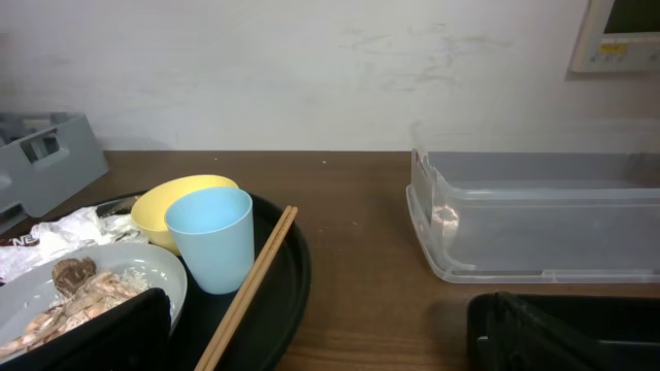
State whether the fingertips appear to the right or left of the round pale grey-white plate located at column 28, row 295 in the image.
right

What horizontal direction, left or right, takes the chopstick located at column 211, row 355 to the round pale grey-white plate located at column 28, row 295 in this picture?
left

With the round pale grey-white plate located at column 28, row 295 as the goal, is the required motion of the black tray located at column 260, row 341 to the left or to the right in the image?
left

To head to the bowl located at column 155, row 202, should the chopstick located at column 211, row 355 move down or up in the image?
up

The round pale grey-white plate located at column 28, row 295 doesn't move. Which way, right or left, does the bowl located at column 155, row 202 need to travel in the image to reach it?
left

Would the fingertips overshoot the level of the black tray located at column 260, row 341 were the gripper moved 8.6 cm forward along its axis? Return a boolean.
False

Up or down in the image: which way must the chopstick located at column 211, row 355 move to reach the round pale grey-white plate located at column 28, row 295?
up

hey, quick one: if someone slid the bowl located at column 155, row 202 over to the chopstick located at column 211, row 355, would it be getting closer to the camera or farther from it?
closer

